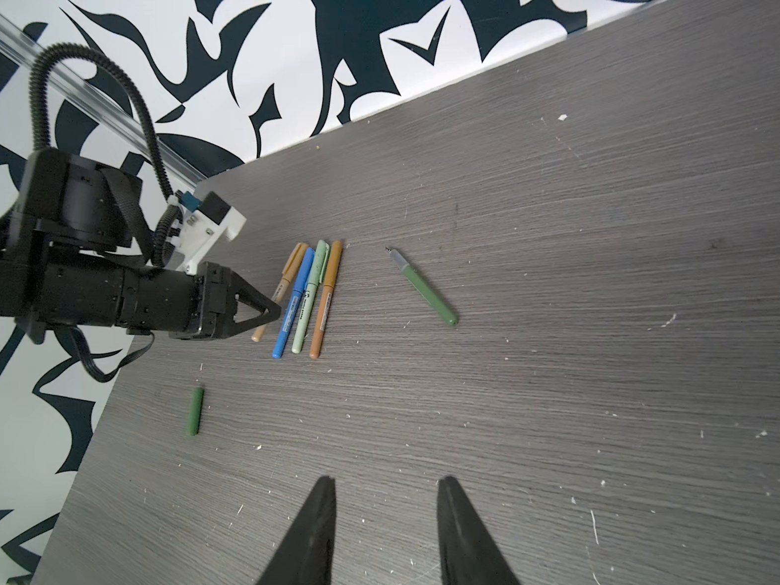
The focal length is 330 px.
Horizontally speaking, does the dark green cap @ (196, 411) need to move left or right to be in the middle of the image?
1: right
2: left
1: right
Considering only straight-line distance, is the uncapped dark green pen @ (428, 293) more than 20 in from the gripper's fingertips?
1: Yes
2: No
2: No
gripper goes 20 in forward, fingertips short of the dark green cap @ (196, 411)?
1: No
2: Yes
1: No
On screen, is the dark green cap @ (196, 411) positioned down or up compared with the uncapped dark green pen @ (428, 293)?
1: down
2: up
1: down
